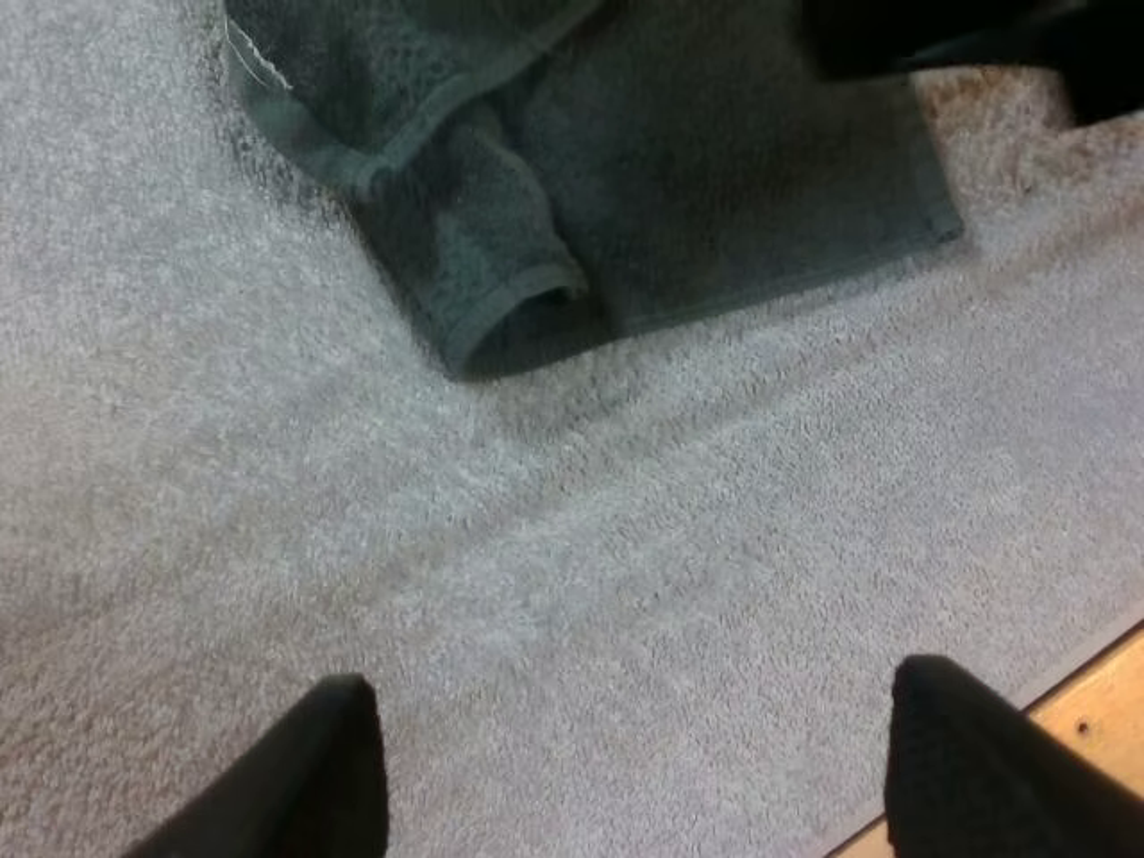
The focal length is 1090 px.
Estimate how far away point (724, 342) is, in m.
0.37
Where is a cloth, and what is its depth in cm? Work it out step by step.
Position in the image: (569, 174)
Opposite edges: (333, 188), (944, 188)
Span in pixels = 944 − 333 = 611 px
True span ≈ 21.3 cm
Distance = focal length × true span ÷ span in pixels = 1090 × 21.3 ÷ 611 = 38.0 cm
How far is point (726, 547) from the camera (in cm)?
35.6
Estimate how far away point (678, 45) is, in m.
0.38
